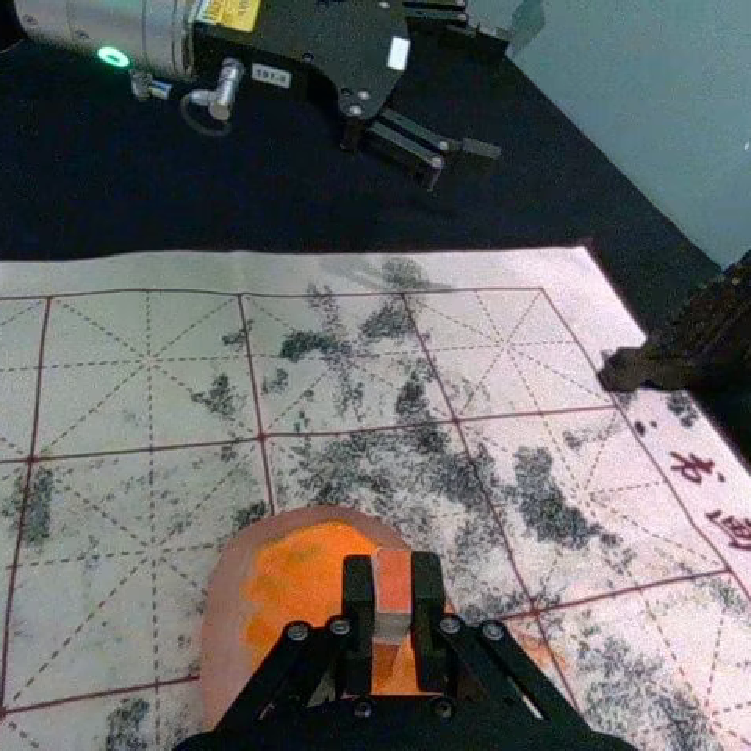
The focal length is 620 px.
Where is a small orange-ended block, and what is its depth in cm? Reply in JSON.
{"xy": [390, 564], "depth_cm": 15.9}
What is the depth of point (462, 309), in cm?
37.4
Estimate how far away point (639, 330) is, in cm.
38.6
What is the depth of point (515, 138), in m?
0.549
